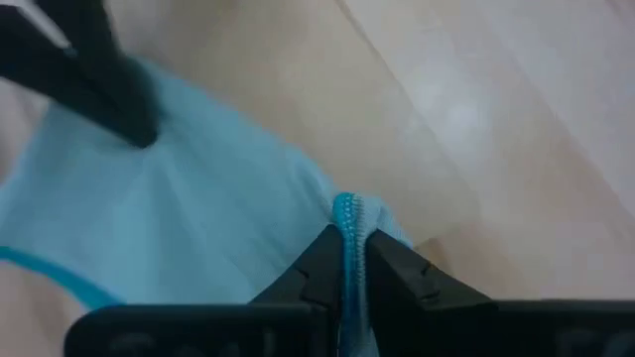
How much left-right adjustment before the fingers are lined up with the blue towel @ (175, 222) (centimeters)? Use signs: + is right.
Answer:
-7.7
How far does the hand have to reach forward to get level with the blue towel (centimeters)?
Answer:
3.5
